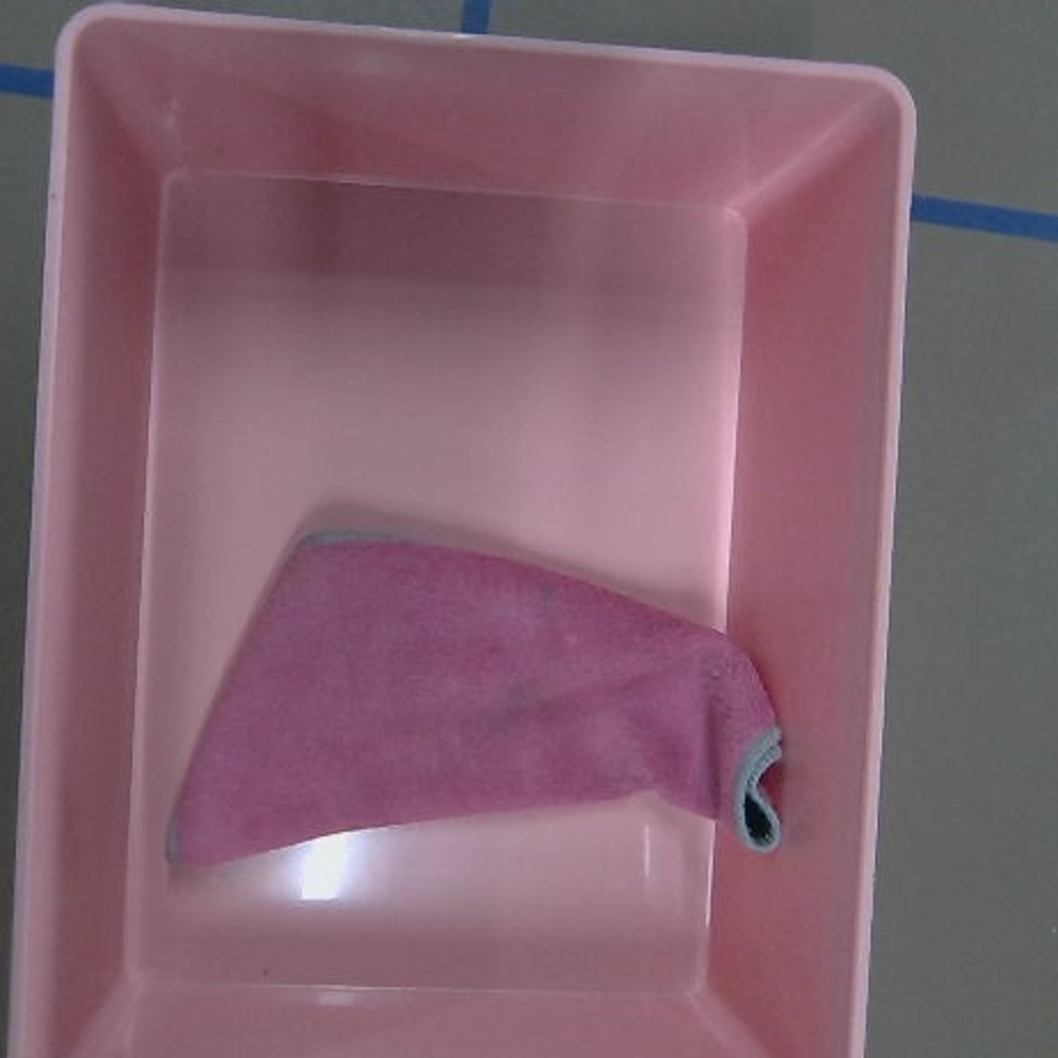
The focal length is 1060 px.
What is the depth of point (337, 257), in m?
0.395
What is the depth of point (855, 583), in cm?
31.9
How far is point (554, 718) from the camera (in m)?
0.385
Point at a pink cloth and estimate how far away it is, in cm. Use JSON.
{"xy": [462, 709], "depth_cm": 38.4}
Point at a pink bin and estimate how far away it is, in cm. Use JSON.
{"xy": [97, 570], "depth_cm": 33.8}
